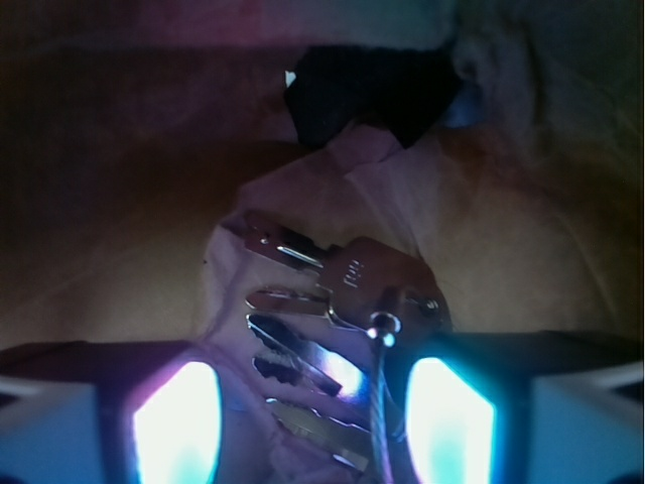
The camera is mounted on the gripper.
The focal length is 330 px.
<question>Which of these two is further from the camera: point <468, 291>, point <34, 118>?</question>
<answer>point <468, 291></answer>
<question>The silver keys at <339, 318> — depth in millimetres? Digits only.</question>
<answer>80</answer>
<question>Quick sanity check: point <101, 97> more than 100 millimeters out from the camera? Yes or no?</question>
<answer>No</answer>
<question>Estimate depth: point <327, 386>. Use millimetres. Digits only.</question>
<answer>76</answer>
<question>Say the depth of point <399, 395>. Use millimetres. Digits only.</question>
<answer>76</answer>
